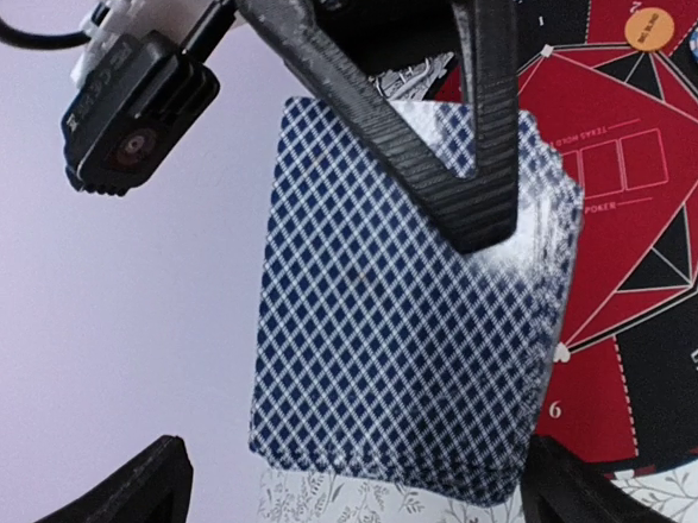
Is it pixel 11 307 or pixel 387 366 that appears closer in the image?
pixel 387 366

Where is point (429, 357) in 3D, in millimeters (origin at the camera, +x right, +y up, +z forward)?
(18, -21, 87)

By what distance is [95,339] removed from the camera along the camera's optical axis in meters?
0.513

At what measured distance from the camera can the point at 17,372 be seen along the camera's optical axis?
0.435 m

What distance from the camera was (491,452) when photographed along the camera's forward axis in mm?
81

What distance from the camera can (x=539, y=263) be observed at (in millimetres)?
83

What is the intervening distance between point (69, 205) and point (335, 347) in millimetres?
598

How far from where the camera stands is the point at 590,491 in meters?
0.061

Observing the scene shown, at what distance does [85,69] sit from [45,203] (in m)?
0.538

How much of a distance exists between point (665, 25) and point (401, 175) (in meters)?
0.340

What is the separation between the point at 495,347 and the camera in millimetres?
83

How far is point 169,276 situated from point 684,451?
64.8 cm

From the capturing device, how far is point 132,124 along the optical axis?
101mm

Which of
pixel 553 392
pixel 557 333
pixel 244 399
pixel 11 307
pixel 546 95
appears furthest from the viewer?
pixel 244 399

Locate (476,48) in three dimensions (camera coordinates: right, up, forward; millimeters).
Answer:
(27, 46, 77)

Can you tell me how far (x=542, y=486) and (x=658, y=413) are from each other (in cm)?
20.5

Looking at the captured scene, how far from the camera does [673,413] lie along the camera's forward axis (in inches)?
7.57

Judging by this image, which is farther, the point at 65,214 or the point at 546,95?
the point at 65,214

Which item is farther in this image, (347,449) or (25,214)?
(25,214)

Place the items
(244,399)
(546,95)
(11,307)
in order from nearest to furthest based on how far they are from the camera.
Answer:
(546,95)
(11,307)
(244,399)

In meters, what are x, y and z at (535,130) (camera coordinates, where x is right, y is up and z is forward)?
(0.044, 0.031, 0.085)

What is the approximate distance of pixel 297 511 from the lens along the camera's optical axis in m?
0.515

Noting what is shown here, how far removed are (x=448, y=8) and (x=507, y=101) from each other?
0.035 meters
